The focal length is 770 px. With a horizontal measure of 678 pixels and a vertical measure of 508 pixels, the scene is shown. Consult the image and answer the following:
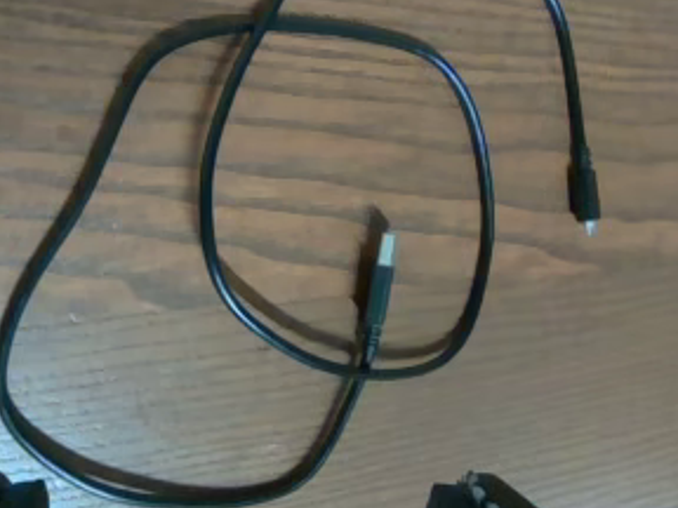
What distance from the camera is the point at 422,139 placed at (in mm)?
297

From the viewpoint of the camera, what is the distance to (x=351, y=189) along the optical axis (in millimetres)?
283

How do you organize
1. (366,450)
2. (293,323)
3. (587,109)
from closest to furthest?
1. (293,323)
2. (366,450)
3. (587,109)

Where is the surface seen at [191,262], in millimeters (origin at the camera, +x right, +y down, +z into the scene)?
(-50, 3, 253)

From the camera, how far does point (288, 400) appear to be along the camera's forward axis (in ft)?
0.905

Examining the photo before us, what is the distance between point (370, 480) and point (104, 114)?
16.9 cm

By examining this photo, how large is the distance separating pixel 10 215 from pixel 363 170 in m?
0.126

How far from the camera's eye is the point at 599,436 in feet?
1.183

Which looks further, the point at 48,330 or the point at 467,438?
the point at 467,438

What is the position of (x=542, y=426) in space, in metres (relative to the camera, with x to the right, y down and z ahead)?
(0.086, 0.074, 0.342)

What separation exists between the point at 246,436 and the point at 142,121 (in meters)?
0.115

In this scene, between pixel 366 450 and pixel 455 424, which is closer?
pixel 366 450

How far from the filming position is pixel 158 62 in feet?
0.787

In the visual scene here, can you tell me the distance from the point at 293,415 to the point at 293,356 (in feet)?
0.075

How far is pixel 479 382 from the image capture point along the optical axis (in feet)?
1.056

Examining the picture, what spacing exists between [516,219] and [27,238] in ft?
0.641

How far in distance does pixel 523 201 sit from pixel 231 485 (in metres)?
0.164

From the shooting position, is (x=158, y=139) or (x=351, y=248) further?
(x=351, y=248)

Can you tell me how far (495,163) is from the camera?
1.040ft

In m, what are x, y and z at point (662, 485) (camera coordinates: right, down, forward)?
(0.153, 0.111, 0.386)

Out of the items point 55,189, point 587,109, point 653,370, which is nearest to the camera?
point 55,189

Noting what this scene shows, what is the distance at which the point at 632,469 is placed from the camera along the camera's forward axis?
14.74 inches

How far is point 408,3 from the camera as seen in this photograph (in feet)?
0.949
